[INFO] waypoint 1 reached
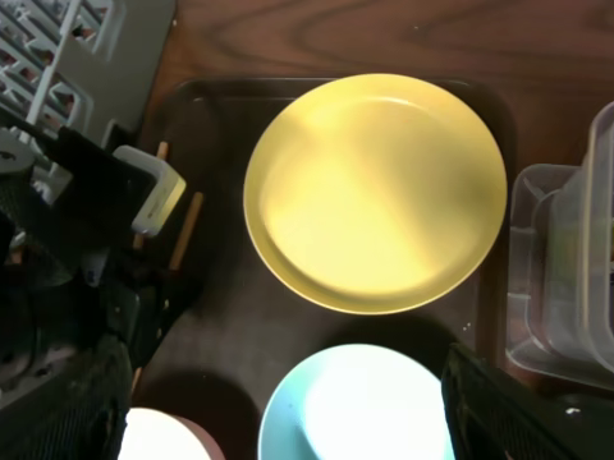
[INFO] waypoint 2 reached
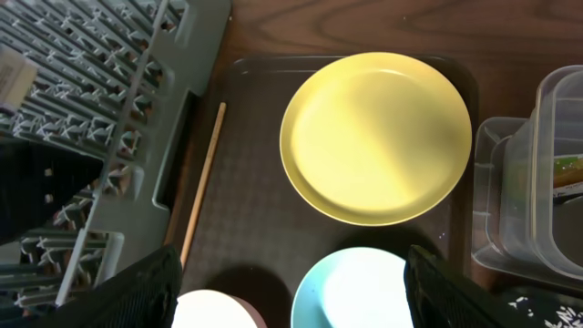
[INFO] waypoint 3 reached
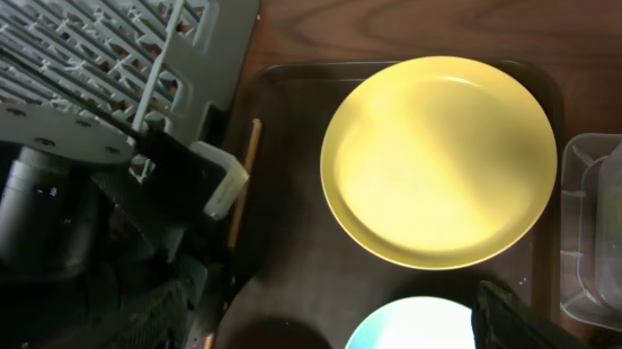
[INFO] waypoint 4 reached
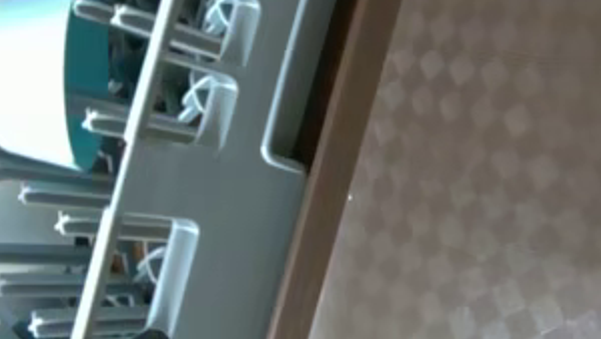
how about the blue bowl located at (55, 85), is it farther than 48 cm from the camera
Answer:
no
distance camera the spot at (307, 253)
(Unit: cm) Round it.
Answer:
approx. 34 cm
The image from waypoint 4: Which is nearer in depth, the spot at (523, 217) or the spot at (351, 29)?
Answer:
the spot at (523, 217)
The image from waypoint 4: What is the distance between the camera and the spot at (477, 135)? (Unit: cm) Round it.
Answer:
approx. 27 cm
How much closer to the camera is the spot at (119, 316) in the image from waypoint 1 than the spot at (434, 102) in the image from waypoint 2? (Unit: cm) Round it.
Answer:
8 cm
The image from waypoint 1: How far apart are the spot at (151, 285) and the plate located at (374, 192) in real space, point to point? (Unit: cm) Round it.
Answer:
approx. 17 cm
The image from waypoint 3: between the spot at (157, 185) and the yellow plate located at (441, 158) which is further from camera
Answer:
the yellow plate located at (441, 158)
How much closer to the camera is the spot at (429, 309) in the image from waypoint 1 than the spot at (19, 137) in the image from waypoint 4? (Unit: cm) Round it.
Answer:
10 cm
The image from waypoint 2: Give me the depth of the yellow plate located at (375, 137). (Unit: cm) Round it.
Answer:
approx. 31 cm
